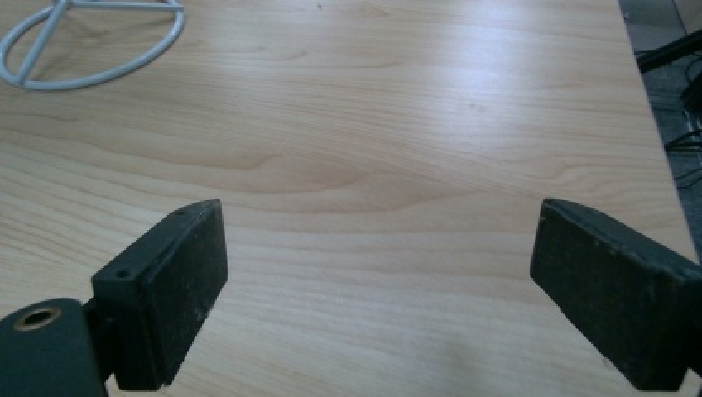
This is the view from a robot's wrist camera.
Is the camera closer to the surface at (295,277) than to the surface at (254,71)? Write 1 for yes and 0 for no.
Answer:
1
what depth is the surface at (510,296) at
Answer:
approx. 0.147 metres
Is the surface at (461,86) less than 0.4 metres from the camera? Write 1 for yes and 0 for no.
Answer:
1
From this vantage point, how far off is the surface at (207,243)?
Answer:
approx. 0.086 metres
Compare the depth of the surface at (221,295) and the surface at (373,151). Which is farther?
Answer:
the surface at (373,151)
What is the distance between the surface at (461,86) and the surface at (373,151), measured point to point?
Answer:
approx. 0.075 metres
